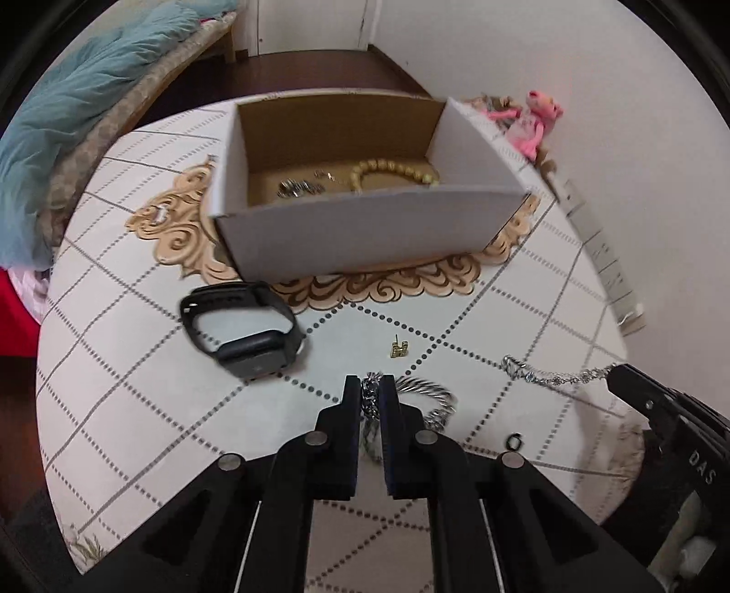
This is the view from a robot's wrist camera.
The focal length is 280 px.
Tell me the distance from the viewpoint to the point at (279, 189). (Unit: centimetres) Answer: 20.0 centimetres.
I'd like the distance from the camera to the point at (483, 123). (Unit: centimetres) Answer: 31.5 centimetres.
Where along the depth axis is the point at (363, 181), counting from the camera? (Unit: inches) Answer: 8.5 inches.
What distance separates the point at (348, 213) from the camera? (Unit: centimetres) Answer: 12.7 centimetres.
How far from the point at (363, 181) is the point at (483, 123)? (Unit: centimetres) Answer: 25.7 centimetres.
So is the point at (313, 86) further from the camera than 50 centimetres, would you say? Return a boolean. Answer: True
